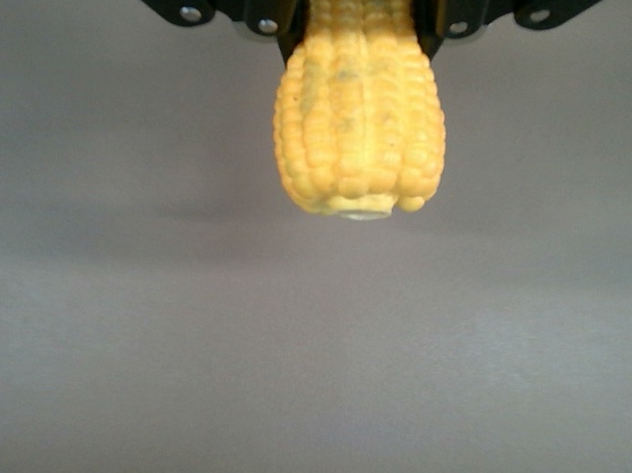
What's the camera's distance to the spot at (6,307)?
Approx. 229 mm
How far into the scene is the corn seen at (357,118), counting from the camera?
Approx. 108 mm
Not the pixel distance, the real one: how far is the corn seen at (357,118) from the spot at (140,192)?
Approx. 171 mm
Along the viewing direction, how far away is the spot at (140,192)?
Approx. 242 mm
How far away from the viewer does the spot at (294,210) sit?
Approx. 245 mm
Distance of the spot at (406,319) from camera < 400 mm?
Yes
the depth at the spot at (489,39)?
Approx. 268 mm
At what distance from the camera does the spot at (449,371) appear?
Approx. 237 mm
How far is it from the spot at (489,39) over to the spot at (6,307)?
Approx. 315 mm
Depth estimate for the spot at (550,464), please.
Approx. 233 mm
